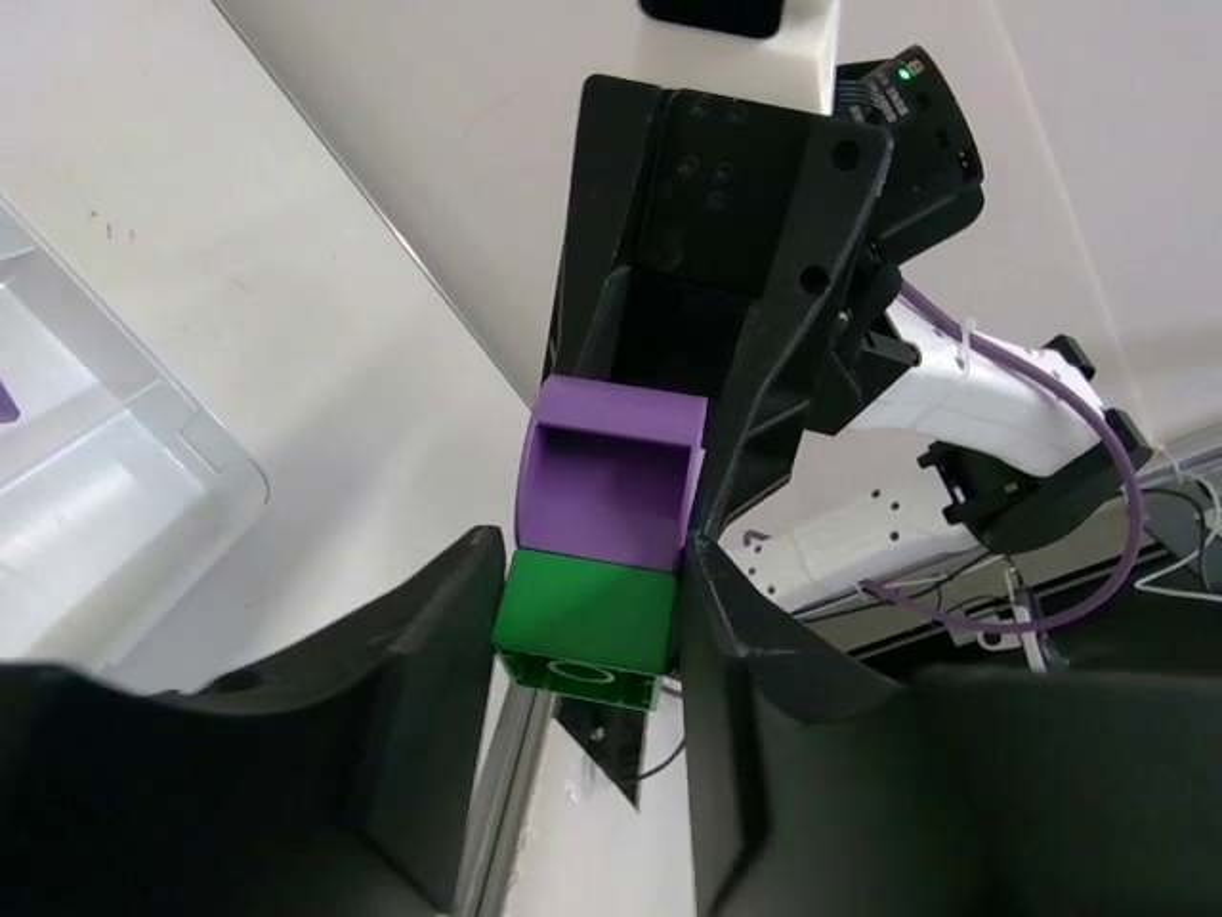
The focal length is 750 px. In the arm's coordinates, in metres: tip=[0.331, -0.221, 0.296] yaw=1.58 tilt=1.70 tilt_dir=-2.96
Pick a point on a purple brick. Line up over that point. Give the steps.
Purple brick: at (608, 474)
Spot straight below the gripper: (580, 549)
Error right in the picture ≈ -0.009 m (as if seen from straight overhead; perspective puts the point's pixel right of the landing spot)
Error up in the picture ≈ 0.006 m
Picture right, in the arm's axes = (cos(yaw), sin(yaw)) = (cos(1.58), sin(1.58)) = (-0.009, 1.000)
Picture up, in the arm's axes = (-sin(yaw), cos(yaw)) = (-1.000, -0.009)
Move = error right × picture right + error up × picture up = -0.009 × (-0.009, 1.000) + 0.006 × (-1.000, -0.009) = (-0.006, -0.009) m
New position = tip + move = (0.331, -0.221) + (-0.006, -0.009) = (0.325, -0.230) m
Distance to move = √((-0.006)² + (-0.009)²) = 0.011 m
Lined up already (within 0.02 m)? 0.011 < 0.02, so yes
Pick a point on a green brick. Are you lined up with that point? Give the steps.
Green brick: at (583, 621)
Spot straight below the gripper: (580, 549)
Error right in the picture ≈ 0.002 m
Error up in the picture ≈ -0.017 m
Picture right, in the arm's axes = (cos(yaw), sin(yaw)) = (cos(1.58), sin(1.58)) = (-0.009, 1.000)
Picture up, in the arm's axes = (-sin(yaw), cos(yaw)) = (-1.000, -0.009)
Move = error right × picture right + error up × picture up = 0.002 × (-0.009, 1.000) + (-0.017) × (-1.000, -0.009) = (0.017, 0.002) m
New position = tip + move = (0.331, -0.221) + (0.017, 0.002) = (0.348, -0.219) m
Distance to move = √(0.017² + 0.002²) = 0.017 m
Lined up (within 0.02 m)? 0.017 < 0.02, so yes
